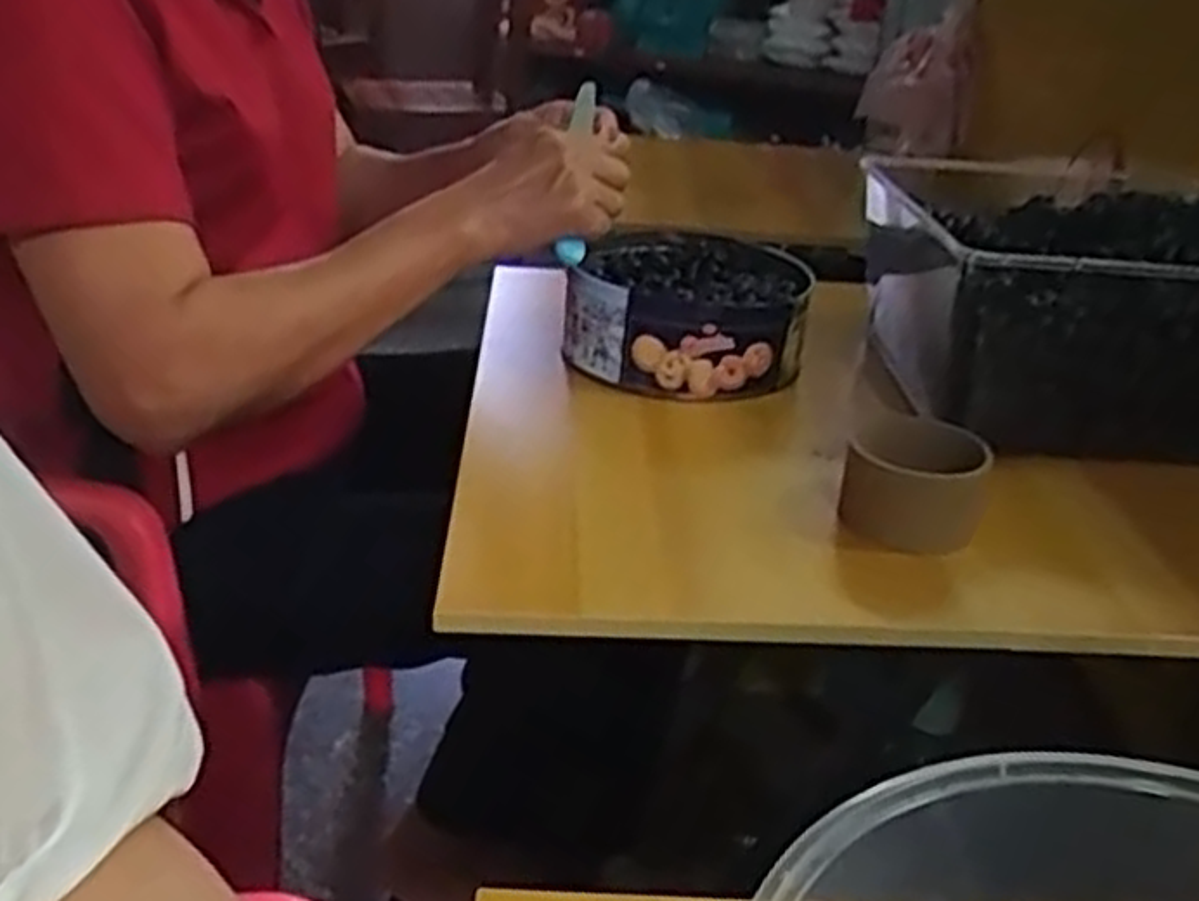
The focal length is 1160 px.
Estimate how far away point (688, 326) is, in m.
0.895
